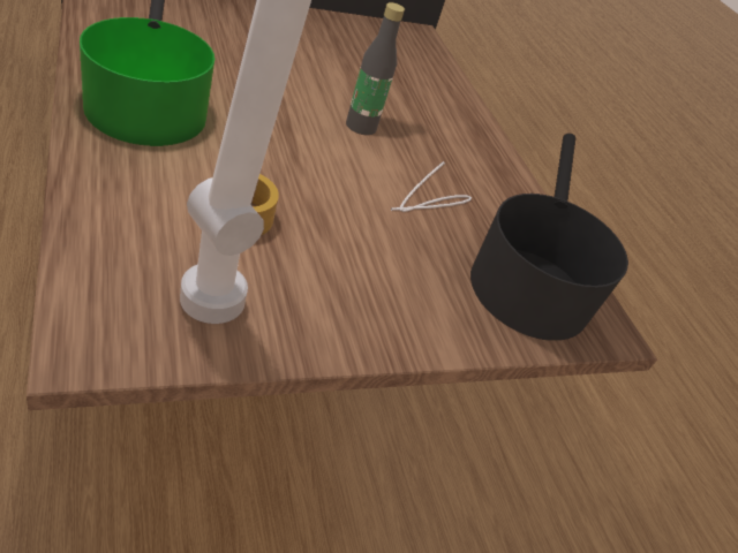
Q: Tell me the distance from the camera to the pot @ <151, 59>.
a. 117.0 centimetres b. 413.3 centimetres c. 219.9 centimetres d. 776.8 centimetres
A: a.
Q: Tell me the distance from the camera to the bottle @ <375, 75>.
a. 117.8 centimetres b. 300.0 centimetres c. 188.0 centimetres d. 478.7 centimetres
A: a.
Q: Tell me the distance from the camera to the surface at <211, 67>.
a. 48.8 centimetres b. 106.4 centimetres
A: b.
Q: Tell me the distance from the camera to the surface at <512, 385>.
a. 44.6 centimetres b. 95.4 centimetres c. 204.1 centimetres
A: c.
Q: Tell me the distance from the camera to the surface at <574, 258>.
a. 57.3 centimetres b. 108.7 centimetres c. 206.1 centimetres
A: b.
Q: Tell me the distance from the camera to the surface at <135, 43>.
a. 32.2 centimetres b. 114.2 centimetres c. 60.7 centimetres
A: b.
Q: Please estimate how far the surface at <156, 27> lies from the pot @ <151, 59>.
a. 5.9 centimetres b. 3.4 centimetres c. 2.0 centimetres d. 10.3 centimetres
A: a.
